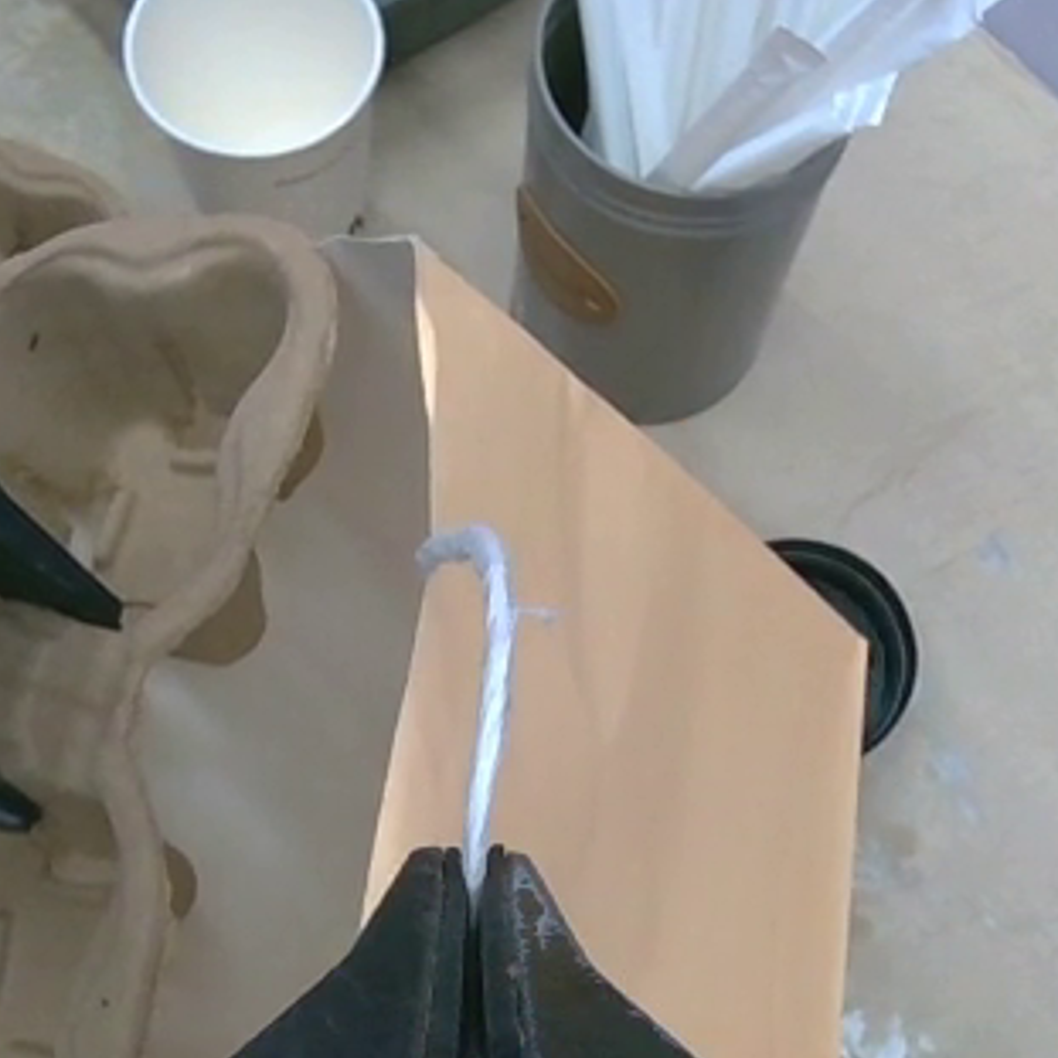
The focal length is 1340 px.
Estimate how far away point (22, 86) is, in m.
0.577
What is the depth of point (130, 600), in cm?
27.6
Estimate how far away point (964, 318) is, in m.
0.565
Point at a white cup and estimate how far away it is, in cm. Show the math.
Position in the image: (253, 42)
Edges: (127, 71), (371, 98)
Size in pixels = sqrt((371 - 127)^2 + (98 - 71)^2) = 245 px
True size ≈ 8.4 cm
Depth = focal length * true size / size in pixels = 1340 * 8.4 / 245 = 45.9 cm
